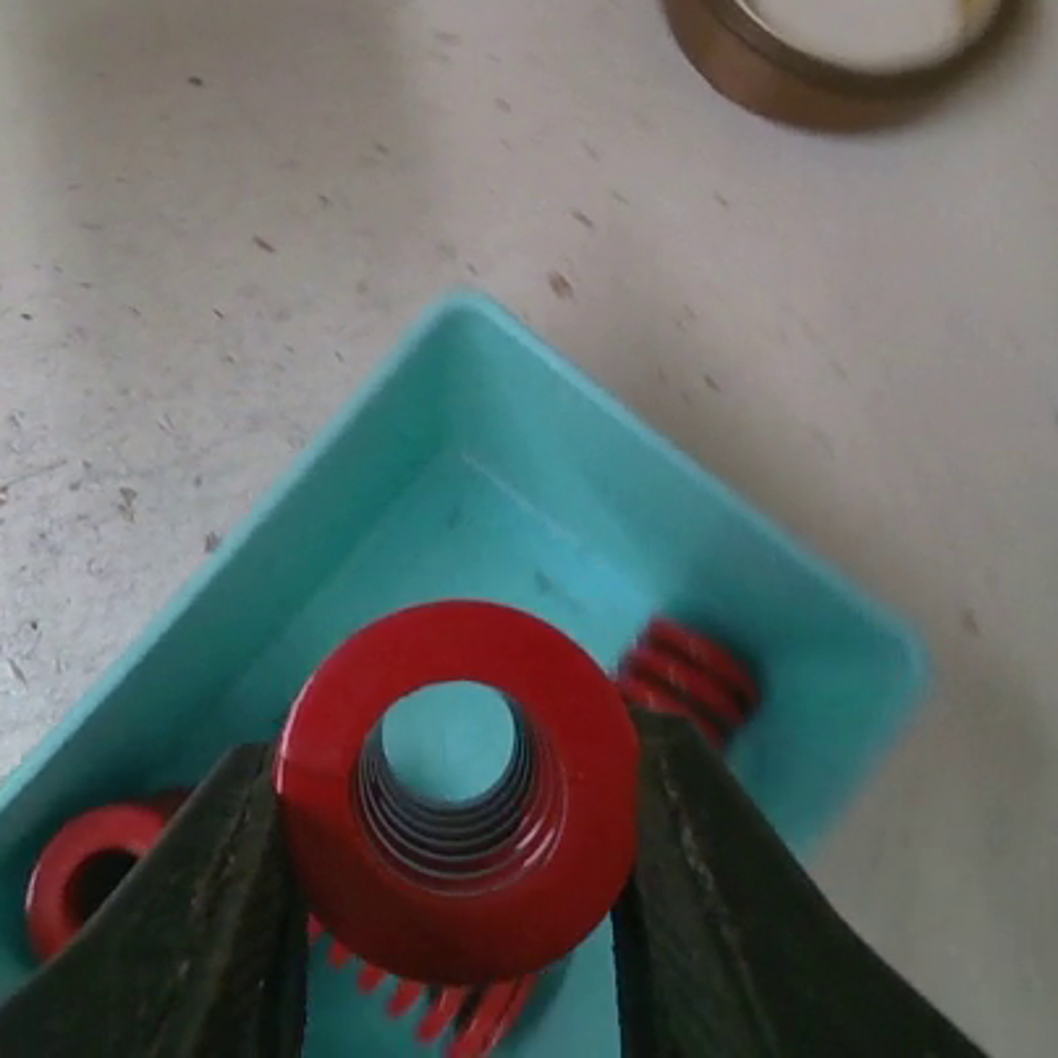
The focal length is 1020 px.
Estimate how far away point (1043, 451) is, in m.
0.253
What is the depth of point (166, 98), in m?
0.268
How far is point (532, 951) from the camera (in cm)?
8.2
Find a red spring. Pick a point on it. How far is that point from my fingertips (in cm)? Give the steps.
Where the fingertips would meet: at (442, 776), depth ≈ 9.6 cm
Red spring: at (676, 671), depth ≈ 22.1 cm
Forward = object depth - fingertip depth = 22.1 - 9.6 = 12.5 cm
Right of the fingertips ≈ 5.2 cm
Down from the fingertips ≈ 2.1 cm
Straight-line distance = sqrt(forward^2 + right^2 + down^2) = sqrt(12.5^2 + 5.2^2 + 2.1^2) = 13.7 cm
